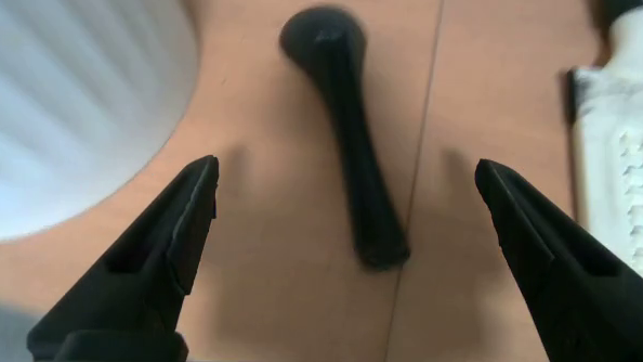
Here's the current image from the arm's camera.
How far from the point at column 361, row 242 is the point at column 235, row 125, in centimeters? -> 9.4
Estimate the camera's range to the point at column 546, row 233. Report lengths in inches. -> 3.4
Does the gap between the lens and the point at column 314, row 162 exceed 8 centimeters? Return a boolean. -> true
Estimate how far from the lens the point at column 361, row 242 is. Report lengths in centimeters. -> 17.0
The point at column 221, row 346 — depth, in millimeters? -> 160
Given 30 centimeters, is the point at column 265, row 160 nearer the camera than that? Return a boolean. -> true
